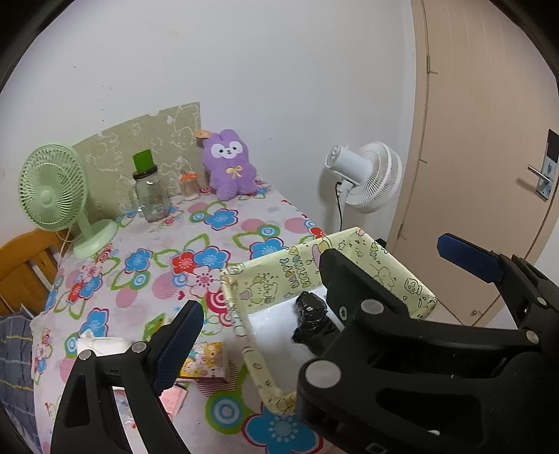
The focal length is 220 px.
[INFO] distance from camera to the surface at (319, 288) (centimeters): 31
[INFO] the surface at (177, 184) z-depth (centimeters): 62
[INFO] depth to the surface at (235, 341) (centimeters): 26
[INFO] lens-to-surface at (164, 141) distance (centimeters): 52
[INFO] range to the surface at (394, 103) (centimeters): 79
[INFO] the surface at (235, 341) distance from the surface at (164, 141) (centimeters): 58
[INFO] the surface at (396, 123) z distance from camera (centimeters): 87
